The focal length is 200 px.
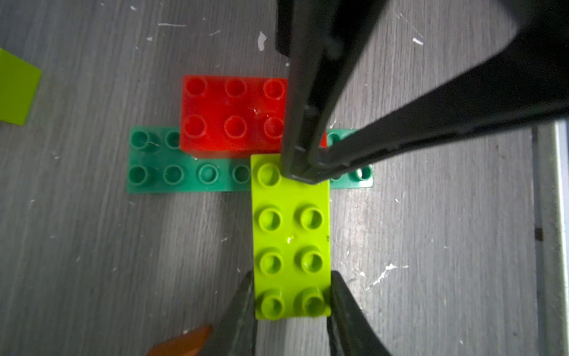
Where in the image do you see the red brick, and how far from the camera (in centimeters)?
(234, 114), 9.1 centimeters

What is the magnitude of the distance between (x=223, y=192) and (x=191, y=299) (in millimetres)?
57

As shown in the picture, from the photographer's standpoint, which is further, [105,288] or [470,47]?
[470,47]

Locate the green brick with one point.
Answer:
[184,176]

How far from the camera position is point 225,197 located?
118 millimetres

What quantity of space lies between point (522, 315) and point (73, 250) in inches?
10.94

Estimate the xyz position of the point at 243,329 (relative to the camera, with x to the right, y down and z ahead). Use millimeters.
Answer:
(-16, 53, 70)

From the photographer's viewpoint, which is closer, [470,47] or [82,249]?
[82,249]

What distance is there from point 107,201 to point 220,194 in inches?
2.41

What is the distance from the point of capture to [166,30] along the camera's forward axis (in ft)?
0.413

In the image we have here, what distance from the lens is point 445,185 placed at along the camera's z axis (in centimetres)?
13.7

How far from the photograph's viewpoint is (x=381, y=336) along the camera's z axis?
120 millimetres

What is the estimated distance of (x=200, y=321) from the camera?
10.9 centimetres

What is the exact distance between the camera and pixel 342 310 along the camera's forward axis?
0.221ft

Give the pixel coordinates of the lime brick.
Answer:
[291,234]

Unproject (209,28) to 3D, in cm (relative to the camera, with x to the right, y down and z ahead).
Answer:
(-5.2, -8.7, 12.9)

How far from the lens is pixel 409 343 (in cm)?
12.2

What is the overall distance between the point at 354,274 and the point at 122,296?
0.427 ft

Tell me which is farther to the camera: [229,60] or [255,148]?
[229,60]

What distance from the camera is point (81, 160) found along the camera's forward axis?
0.111m

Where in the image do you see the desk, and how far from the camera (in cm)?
(92, 246), 10.7 cm
